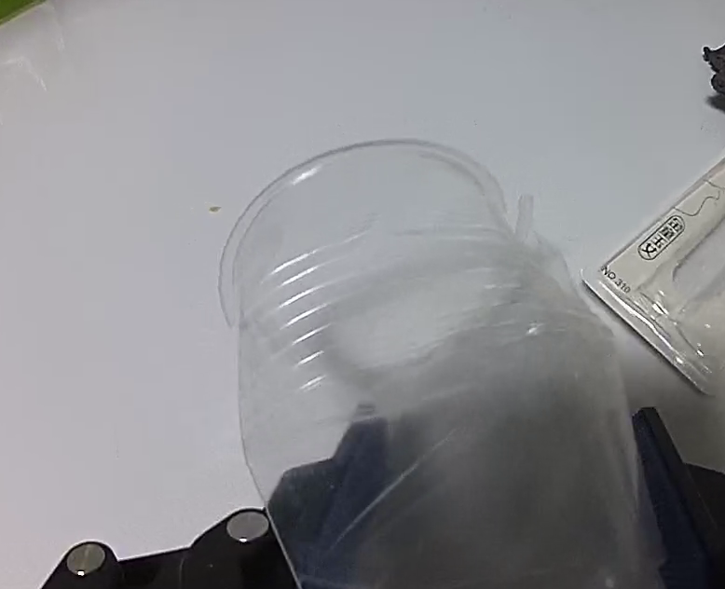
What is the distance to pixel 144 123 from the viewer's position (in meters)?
0.238

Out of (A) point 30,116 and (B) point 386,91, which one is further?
(A) point 30,116

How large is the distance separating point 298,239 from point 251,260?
0.054 ft

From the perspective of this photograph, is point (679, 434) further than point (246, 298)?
No

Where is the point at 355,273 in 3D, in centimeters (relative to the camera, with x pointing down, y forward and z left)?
(-0.6, 16.5, 0.2)

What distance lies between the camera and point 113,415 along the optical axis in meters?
0.152

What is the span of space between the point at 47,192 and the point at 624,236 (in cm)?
23.0

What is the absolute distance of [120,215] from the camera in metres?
0.202

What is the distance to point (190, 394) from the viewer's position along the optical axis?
0.154 m

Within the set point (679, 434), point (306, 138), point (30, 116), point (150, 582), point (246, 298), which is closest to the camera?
point (150, 582)

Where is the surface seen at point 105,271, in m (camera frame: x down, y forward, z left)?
(-0.007, 0.185, 0.091)

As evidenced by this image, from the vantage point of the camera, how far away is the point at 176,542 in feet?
0.423

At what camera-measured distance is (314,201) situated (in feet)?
0.609

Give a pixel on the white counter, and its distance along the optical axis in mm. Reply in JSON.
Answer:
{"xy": [136, 208], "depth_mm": 203}

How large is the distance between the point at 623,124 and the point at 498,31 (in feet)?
0.303

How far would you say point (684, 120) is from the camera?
20.7 centimetres

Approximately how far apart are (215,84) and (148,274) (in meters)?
0.112

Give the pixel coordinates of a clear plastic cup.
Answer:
(415, 358)

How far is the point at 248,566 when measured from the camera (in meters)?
0.080
